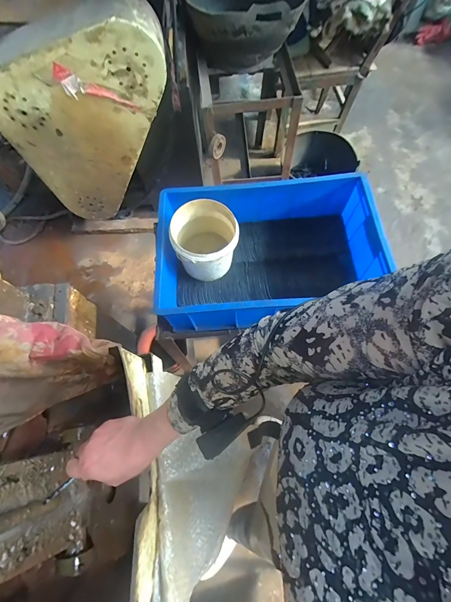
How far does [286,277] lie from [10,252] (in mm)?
1616

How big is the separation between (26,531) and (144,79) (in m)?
1.123

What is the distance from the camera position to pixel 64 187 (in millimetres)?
1205

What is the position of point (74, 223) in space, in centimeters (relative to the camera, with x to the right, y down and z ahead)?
(-85.9, -44.3, 159.5)

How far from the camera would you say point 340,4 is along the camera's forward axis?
4.091ft

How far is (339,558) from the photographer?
19.5cm

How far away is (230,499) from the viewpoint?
0.585 metres

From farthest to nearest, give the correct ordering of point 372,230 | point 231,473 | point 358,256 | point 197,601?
point 197,601
point 358,256
point 372,230
point 231,473

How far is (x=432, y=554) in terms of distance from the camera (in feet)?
0.518

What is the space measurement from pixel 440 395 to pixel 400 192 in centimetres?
198.7

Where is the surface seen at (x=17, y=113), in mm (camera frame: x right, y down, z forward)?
(-682, -615, 921)

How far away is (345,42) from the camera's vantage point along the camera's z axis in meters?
1.480

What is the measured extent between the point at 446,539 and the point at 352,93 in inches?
87.55

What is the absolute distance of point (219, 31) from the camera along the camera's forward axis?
1041 mm

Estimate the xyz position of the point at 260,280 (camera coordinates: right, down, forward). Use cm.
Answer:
(9.6, -5.7, 76.5)

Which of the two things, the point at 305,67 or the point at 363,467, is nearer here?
the point at 363,467

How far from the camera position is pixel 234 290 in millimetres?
761

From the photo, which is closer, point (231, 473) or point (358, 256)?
point (231, 473)

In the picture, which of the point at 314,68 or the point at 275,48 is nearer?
the point at 275,48

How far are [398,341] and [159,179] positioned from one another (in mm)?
1340

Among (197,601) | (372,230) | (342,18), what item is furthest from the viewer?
(342,18)

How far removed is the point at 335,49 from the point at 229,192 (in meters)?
1.454

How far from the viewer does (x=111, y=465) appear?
0.365 m
